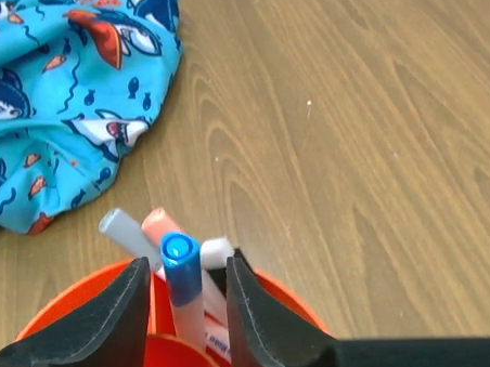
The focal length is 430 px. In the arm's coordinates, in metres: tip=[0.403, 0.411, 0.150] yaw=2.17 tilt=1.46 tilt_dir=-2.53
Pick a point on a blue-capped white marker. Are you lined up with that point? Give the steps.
Blue-capped white marker: pixel (181, 264)
Spot straight below the gripper: (187, 268)
Gap right in the image ≈ 0.000 m
Gap up in the image ≈ -0.007 m
Image right, in the arm's axes = (cos(yaw), sin(yaw)) = (cos(2.17), sin(2.17)) = (-0.564, 0.826)
Image up, in the arm's axes = (-sin(yaw), cos(yaw)) = (-0.826, -0.564)
Move = gap right × image right + gap up × image up = 0.000 × (-0.564, 0.826) + (-0.007) × (-0.826, -0.564) = (0.006, 0.004) m
Target = tip + move = (0.403, 0.411) + (0.006, 0.004) = (0.409, 0.415) m
Distance to move = √(0.006² + 0.004²) = 0.007 m
Lined up (within 0.02 m)? 0.007 < 0.02, so yes
